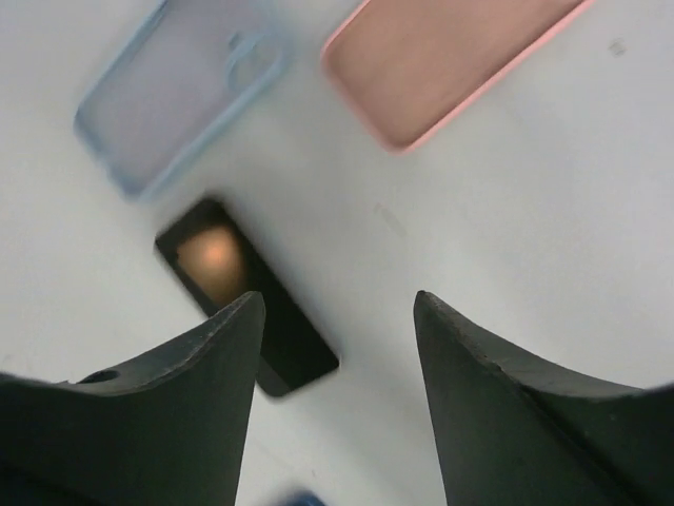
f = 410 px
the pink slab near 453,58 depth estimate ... 0.22 meters.
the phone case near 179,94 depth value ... 0.28 meters.
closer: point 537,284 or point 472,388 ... Point 472,388.
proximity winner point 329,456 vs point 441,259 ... Point 441,259.
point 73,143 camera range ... 0.31 meters.
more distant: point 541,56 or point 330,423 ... Point 330,423.
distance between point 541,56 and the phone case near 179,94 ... 0.22 meters.
